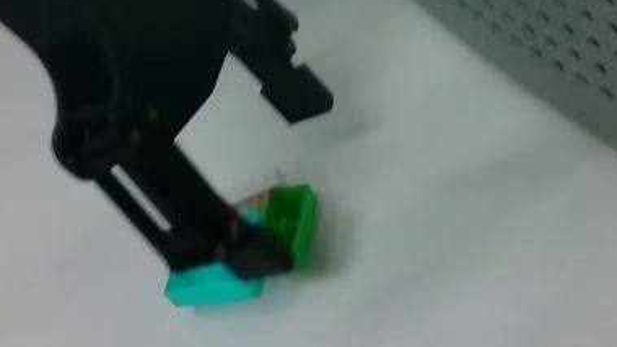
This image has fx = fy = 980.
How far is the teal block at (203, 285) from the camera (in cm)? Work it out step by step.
Real size ≈ 3.5 cm
Edge pixels: (166, 285), (262, 285)
Size in pixels = 262 − 166 = 96 px
Distance = focal length × real size / size in pixels = 980 × 3.5 / 96 = 35.7 cm
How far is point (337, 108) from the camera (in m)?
0.389
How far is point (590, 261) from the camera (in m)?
0.298
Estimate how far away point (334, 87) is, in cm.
39.8
